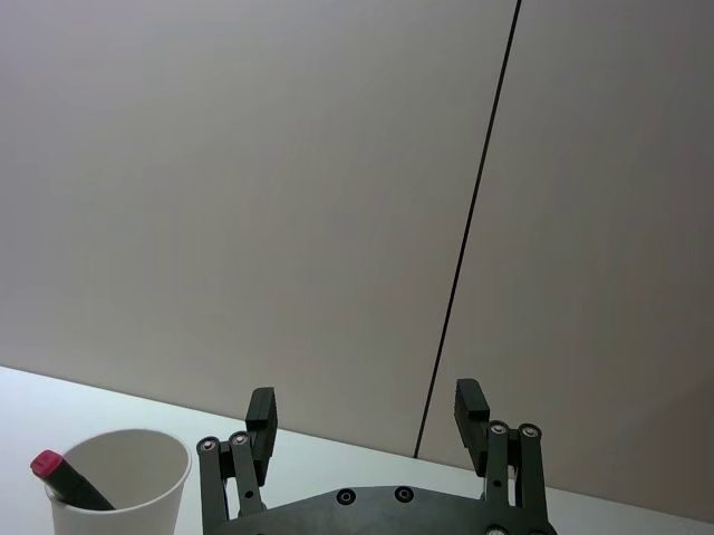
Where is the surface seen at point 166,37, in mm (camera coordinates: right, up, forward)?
(-203, 251, 472)

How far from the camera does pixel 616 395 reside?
1.640ft

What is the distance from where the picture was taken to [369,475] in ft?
1.671

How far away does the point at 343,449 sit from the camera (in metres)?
0.550

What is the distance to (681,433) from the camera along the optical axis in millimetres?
498

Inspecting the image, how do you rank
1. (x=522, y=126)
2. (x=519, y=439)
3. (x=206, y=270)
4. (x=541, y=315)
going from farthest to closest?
(x=206, y=270)
(x=541, y=315)
(x=522, y=126)
(x=519, y=439)

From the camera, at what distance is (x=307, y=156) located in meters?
0.486

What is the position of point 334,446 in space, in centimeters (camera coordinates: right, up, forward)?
(-2.5, -22.5, 55.2)

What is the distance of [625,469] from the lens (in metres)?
0.520

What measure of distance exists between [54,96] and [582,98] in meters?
0.575

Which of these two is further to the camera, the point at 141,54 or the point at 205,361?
the point at 205,361

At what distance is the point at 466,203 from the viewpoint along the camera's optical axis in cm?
47.6

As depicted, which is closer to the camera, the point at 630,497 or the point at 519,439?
the point at 519,439

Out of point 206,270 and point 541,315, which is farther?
point 206,270

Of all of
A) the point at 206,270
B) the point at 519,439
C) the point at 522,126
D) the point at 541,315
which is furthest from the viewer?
the point at 206,270

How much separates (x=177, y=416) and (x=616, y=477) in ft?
1.786

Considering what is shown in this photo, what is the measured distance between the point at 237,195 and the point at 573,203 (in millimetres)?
369

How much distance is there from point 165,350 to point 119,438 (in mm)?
239

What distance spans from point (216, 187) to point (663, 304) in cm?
50.9

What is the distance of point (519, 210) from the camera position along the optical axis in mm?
469

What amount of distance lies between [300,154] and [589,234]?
32.2cm

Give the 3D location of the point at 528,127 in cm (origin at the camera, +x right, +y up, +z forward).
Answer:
(17.8, 14.4, 44.7)

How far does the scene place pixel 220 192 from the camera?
0.508m
